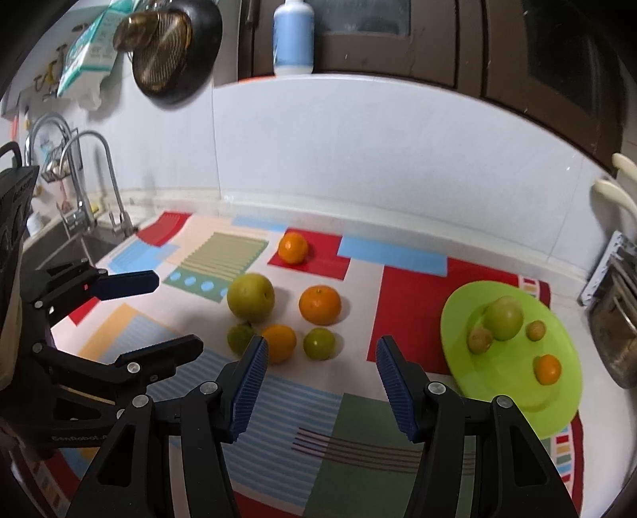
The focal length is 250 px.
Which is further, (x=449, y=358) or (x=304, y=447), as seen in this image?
(x=449, y=358)

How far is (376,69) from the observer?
10.50 inches

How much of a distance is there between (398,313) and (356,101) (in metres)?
0.269

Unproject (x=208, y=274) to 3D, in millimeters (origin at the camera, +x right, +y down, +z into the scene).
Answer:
(-151, 0, 303)

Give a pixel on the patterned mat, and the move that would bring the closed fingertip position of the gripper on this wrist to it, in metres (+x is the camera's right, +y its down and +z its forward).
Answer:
(292, 405), offset (-0.025, 0.069, 0.048)

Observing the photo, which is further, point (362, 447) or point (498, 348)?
point (498, 348)

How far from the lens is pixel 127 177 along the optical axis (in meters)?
0.443

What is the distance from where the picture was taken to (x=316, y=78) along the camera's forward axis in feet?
0.816

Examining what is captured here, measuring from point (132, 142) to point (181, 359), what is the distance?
56.1 centimetres

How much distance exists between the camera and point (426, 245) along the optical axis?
1.084 ft

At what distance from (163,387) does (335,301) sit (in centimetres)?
18.7

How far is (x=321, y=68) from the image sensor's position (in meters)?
0.286

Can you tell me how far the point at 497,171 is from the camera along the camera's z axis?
249 millimetres

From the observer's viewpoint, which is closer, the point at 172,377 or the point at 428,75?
the point at 172,377

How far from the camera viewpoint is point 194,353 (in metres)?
0.126

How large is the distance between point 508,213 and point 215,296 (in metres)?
0.415

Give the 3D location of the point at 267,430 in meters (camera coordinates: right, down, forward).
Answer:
(-0.042, 0.120, 0.158)

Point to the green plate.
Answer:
(557, 403)

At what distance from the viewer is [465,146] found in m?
0.248
